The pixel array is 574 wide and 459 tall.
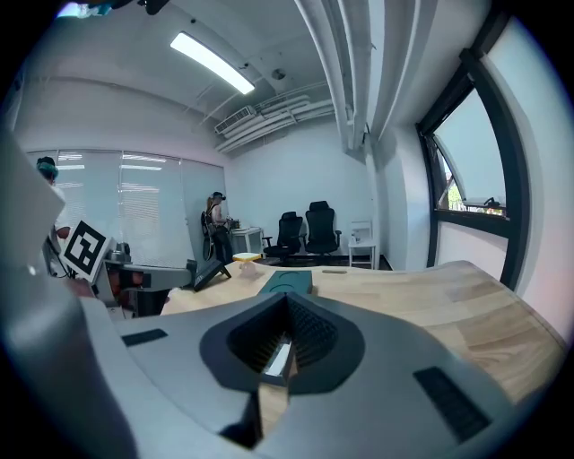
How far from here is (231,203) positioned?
10.679 feet

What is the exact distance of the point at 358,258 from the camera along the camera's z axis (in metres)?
2.311

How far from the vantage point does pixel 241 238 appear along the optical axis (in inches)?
126.55

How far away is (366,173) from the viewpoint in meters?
2.094

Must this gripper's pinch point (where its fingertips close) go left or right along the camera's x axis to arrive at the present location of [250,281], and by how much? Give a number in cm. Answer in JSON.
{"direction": "left", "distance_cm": 17.2}

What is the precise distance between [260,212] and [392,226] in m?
2.511

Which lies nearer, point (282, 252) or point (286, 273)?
point (286, 273)

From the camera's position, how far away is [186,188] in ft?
7.574

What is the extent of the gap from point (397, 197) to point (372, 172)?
0.562 meters

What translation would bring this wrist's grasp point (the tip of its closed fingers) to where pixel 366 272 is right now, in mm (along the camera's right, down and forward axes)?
(360, 153, 430)

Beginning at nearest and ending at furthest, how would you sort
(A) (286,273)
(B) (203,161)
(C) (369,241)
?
(A) (286,273)
(C) (369,241)
(B) (203,161)

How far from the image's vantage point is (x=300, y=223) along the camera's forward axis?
247.7 cm

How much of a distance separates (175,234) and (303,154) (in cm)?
290.6

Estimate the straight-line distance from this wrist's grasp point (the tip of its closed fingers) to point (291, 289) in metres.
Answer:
0.329

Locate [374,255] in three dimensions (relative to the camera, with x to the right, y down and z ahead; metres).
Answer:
(1.332, 0.432, 1.836)

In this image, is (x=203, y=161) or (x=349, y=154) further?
(x=203, y=161)

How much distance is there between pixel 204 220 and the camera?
220.5cm

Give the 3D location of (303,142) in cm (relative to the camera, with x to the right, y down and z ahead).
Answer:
(32.9, -170.6, 245.0)

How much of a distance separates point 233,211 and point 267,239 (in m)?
1.452

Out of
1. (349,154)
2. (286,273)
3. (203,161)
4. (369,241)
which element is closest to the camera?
(286,273)

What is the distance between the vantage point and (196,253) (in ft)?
8.093

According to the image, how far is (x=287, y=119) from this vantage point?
2.150m

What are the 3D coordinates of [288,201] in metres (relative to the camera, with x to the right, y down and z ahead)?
(0.023, -0.522, 2.719)

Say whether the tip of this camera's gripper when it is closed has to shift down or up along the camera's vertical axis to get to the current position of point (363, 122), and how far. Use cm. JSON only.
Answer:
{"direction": "up", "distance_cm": 126.4}

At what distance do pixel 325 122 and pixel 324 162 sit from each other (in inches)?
33.86

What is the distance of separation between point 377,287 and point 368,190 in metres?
2.197

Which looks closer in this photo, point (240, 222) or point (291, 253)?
point (291, 253)
